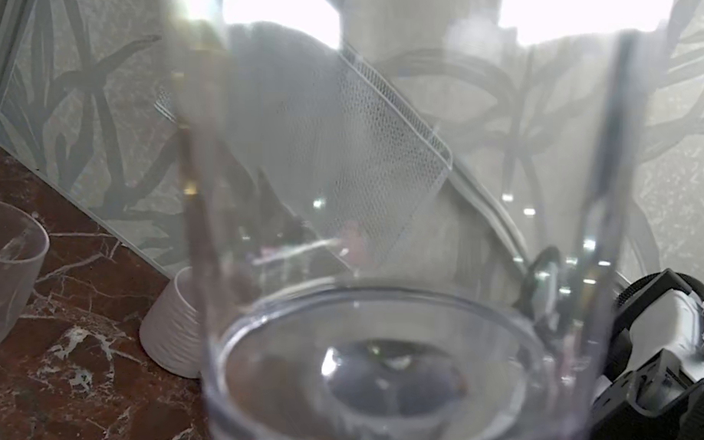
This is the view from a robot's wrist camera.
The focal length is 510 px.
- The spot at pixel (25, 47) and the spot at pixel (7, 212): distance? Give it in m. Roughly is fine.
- ~0.55 m
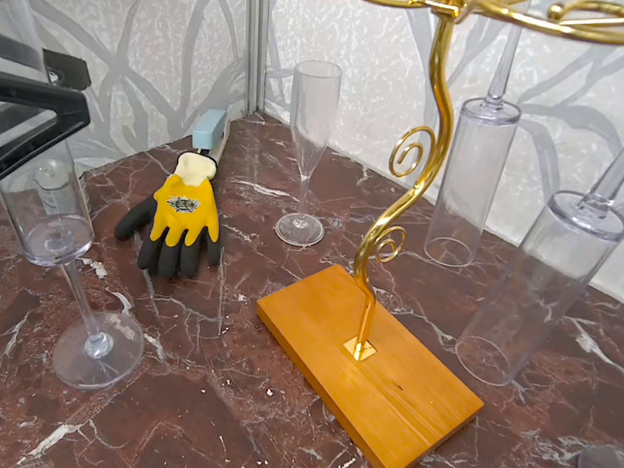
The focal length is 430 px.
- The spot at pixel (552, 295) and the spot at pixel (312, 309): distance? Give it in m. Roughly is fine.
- ~0.24 m
